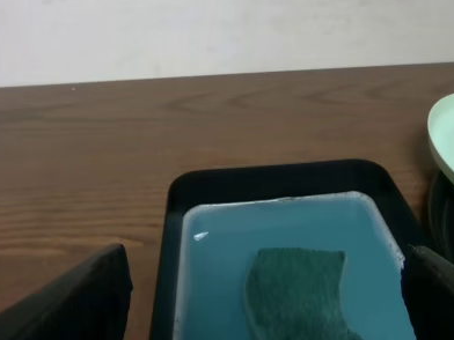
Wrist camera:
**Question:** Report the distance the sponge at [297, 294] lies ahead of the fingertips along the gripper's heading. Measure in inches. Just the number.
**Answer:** 3.9

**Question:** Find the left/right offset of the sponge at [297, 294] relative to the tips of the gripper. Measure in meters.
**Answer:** 0.020 right

